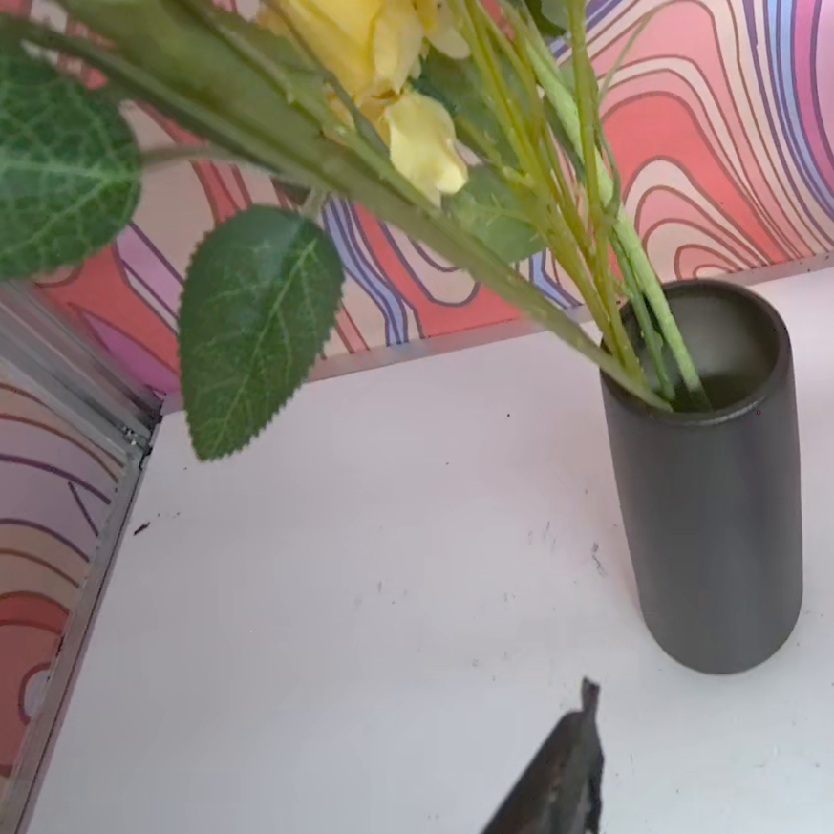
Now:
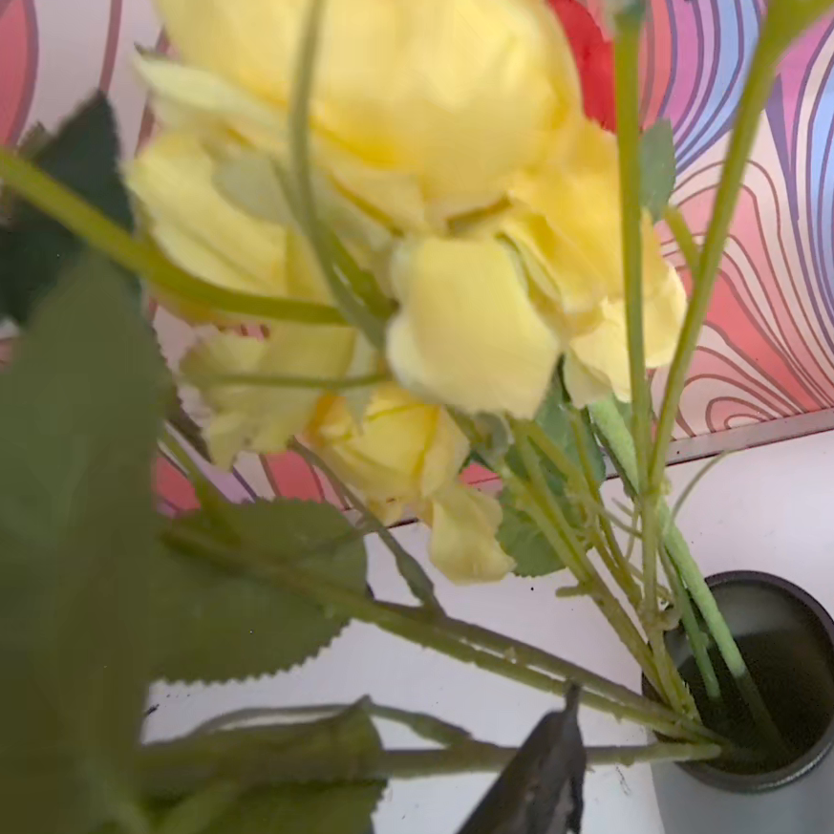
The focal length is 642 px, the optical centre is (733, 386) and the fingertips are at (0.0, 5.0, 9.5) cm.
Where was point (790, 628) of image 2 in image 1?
[743, 355]
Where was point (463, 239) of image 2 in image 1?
out of view
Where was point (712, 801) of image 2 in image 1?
[655, 446]
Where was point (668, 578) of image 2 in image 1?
[620, 267]
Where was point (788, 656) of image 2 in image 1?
[739, 383]
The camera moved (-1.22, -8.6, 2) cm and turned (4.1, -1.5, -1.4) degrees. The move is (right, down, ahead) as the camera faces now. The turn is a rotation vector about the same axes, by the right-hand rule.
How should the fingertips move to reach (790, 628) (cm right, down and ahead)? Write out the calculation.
In image 1: (743, 355)
Lens distortion: small
Corrected for the turn = (743, 355) rotated by (-4.1, 1.5, 1.4) degrees = (760, 401)
Shift in y = 401 - 628 = -227 px
Pixels from centre = 401 - 386 = 15 px
Depth = (focal length * move down - pixels from centre * move ahead) / shift = (642 * (-8.6) - 15 * 2) / (-227) = (-5521.2 - 30) / (-227) = -5551.2 / (-227) = 24.5 cm
Right of the camera ≈ 2.2 cm
Down from the camera ≈ 8.6 cm
From the fingertips = (right, down, depth) - fingertips = (2.2, 8.6, 24.5) - (0.0, 5.0, 9.5) = (2.2, 3.6, 15.0) cm
Between the fingers? no
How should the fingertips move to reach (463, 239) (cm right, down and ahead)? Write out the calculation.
In image 1: out of view, so can't triangulate
Depth by eye ≈ 7.9 cm
Right of the camera = (x - centre x) * depth / focal length = (463 - 733) * 7.9 / 642 = -3.3 cm
Down from the camera = (y - centre y) * depth / focal length = (239 - 386) * 7.9 / 642 = -1.8 cm
From the fingertips = (right, down, depth) - fingertips = (-3.3, -1.8, 7.9) - (0.0, 5.0, 9.5) = (-3.3, -6.8, -1.6) cm
Between the fingers? no
